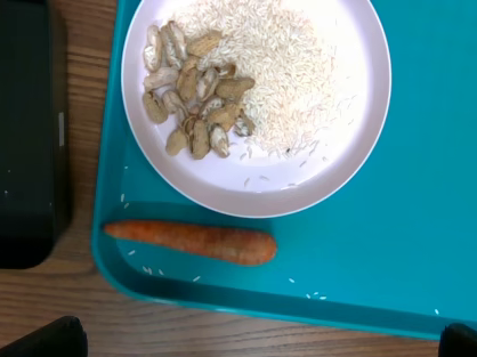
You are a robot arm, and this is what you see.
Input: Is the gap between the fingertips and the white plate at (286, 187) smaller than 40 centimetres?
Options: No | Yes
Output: Yes
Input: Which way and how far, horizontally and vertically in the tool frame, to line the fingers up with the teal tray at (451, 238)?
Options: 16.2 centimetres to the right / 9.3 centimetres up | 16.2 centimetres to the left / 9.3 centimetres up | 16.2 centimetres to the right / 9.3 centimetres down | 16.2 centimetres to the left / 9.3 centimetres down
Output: 16.2 centimetres to the right / 9.3 centimetres down
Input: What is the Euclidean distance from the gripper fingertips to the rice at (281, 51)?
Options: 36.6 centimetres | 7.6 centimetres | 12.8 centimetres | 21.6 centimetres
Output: 21.6 centimetres
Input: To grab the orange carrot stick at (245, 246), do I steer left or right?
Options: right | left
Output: left
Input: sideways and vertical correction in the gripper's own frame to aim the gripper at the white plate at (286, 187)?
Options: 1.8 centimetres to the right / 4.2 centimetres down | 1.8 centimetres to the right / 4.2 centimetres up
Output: 1.8 centimetres to the right / 4.2 centimetres down
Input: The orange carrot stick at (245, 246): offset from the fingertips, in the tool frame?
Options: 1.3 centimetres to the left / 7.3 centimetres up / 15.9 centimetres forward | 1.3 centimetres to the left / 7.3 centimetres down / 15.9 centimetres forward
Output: 1.3 centimetres to the left / 7.3 centimetres down / 15.9 centimetres forward
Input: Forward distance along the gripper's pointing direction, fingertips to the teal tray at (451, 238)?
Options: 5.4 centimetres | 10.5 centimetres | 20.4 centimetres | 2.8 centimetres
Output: 20.4 centimetres
